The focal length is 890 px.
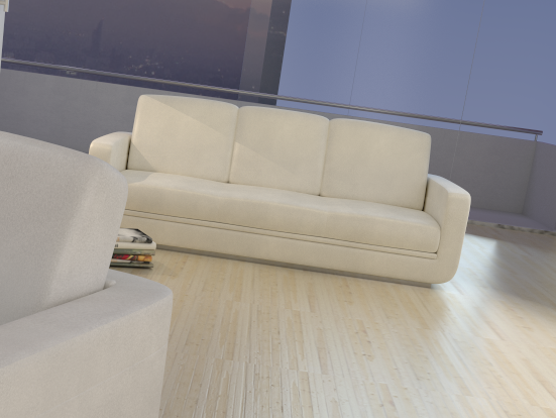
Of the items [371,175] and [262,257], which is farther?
[371,175]

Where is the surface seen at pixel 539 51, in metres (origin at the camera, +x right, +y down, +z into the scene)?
(2.26, -1.35, 8.12)

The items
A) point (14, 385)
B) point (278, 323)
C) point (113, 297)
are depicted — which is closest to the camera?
point (14, 385)

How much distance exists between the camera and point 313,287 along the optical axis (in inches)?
187

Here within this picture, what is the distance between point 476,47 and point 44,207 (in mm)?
6892

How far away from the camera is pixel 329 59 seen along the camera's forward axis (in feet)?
26.6

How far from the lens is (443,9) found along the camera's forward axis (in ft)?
26.4

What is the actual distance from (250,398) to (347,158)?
289cm

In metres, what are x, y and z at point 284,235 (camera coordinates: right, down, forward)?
(0.03, 0.15, 5.10)

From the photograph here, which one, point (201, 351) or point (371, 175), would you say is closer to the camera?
point (201, 351)

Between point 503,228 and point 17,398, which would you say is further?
point 503,228

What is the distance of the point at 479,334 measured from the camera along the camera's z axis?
4286mm

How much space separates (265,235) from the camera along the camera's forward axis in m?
5.10

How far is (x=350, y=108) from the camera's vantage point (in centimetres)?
816

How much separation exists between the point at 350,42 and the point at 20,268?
21.9 feet

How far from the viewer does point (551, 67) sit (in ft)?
26.7

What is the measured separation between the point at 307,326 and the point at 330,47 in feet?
15.0

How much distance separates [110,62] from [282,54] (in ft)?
18.9

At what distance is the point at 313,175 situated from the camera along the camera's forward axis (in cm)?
562

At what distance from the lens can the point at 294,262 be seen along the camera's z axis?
202 inches

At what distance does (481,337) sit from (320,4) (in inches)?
178

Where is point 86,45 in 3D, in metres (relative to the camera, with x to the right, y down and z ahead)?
(-2.77, -2.35, 12.91)

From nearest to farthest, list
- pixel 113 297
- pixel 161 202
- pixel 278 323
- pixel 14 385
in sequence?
pixel 14 385
pixel 113 297
pixel 278 323
pixel 161 202
